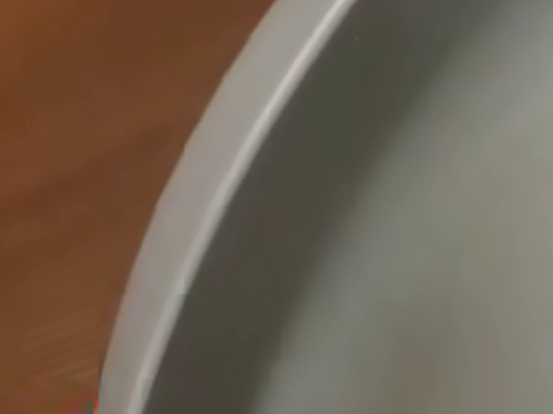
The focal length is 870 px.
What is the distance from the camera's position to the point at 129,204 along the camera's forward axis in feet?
1.120

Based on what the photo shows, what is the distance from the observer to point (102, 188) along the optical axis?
345mm

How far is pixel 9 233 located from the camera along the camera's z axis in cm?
34.6

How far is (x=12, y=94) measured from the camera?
368 mm

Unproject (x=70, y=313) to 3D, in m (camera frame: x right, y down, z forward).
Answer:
(-0.080, 0.042, 0.331)

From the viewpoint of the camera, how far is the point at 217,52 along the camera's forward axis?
1.173ft

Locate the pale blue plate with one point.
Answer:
(527,231)

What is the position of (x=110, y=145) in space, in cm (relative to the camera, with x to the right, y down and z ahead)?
(-6.8, -2.5, 35.1)

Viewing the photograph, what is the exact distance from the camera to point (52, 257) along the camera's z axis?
1.114 ft

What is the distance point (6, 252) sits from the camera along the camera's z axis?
344 mm

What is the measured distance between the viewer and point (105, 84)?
36.1cm
